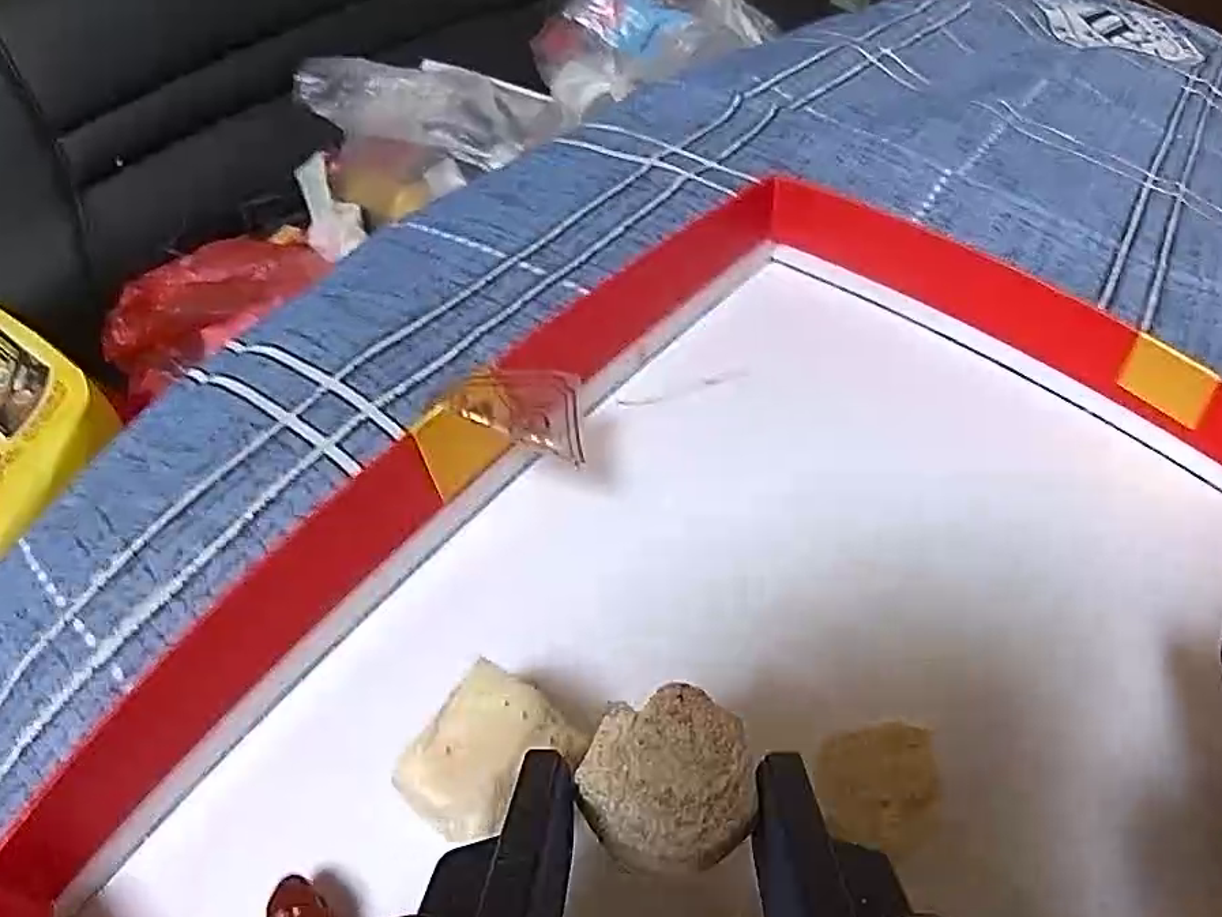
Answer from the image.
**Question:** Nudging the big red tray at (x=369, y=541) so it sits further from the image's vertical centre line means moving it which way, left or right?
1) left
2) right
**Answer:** 1)

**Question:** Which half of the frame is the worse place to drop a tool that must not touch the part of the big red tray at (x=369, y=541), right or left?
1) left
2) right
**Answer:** 1)

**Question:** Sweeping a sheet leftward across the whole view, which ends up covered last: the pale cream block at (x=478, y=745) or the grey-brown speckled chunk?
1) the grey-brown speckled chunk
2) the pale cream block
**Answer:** 2)

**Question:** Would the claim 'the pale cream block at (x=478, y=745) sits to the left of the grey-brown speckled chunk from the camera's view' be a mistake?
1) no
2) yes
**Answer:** 1)

